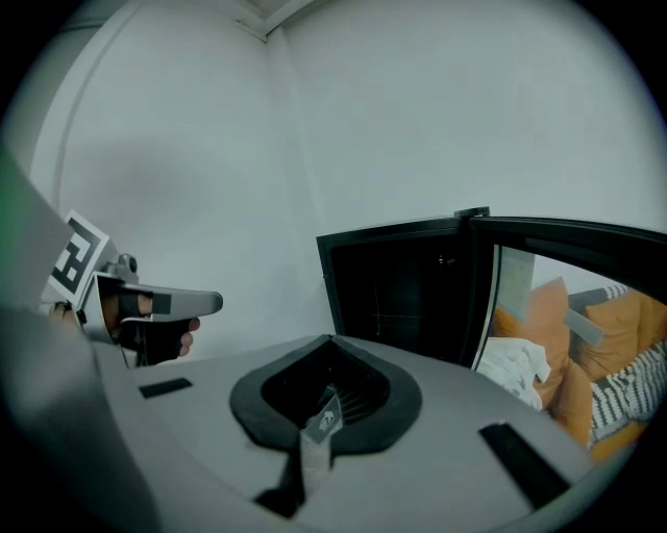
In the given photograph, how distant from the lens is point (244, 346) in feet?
1.732

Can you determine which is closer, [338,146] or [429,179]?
[429,179]

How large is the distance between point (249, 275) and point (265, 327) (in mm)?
235

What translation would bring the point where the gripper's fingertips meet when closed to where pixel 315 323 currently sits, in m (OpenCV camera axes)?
(-0.098, 0.316, 0.789)

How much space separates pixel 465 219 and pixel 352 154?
1.862 ft

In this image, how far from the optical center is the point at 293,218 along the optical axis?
2.592 feet

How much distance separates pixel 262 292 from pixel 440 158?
2.921 ft

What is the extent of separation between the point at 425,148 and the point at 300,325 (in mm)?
992

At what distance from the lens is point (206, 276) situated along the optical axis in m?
0.444

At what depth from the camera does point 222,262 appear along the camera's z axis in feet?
1.631

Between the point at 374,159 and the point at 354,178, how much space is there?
0.117m

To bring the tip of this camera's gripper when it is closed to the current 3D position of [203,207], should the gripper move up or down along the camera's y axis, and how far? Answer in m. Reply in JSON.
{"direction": "up", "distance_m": 0.237}

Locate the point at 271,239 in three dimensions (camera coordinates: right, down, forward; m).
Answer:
(-0.281, -0.098, 0.691)

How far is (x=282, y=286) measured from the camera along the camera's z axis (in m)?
0.724

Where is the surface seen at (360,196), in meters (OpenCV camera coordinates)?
(0.119, -0.287, 0.660)

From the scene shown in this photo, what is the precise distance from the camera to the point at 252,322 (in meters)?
0.575

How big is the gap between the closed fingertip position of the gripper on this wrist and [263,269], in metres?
0.611

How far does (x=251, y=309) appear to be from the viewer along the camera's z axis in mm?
579

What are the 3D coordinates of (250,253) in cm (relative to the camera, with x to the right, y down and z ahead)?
(-33.5, -3.2, 59.8)

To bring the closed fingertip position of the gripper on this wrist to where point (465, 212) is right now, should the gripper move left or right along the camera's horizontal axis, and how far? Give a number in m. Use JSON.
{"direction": "right", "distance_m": 0.259}

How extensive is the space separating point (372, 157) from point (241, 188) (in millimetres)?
562

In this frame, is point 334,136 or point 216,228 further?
point 334,136

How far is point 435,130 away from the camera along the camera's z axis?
43.6 cm

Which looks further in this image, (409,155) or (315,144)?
(315,144)

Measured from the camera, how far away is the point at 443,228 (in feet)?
0.887
